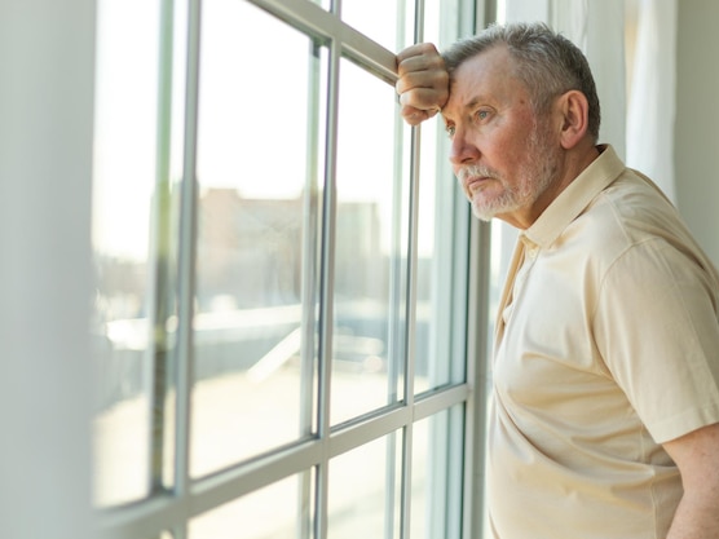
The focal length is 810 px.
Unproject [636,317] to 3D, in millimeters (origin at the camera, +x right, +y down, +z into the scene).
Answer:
(369, 64, 1074)

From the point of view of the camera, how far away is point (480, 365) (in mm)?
2083

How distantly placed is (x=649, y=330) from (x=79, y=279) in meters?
0.79

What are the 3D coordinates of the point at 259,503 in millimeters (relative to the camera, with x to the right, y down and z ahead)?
(-141, 329, 1141)

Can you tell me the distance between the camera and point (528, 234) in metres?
1.34

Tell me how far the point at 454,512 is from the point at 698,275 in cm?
116

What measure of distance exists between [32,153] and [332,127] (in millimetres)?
824

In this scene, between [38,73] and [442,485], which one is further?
[442,485]

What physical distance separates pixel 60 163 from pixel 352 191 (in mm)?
951

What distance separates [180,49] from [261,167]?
244 millimetres

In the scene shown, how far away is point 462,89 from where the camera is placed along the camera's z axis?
1420mm

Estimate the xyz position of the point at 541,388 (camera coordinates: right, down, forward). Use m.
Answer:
(0.28, 0.18, 1.24)

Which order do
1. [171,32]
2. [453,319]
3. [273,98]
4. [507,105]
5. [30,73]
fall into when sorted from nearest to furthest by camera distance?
[30,73]
[171,32]
[273,98]
[507,105]
[453,319]

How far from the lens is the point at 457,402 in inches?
78.1

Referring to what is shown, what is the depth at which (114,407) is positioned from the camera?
32.7 inches

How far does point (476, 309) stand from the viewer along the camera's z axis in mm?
2046

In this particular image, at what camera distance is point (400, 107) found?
162cm

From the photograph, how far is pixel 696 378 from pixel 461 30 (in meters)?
1.20

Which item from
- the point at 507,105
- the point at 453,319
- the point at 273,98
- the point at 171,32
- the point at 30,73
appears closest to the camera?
the point at 30,73

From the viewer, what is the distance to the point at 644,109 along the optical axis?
2374 mm

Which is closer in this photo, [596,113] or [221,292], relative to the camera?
[221,292]

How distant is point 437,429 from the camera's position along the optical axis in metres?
1.97

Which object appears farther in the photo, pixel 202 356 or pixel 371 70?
pixel 371 70
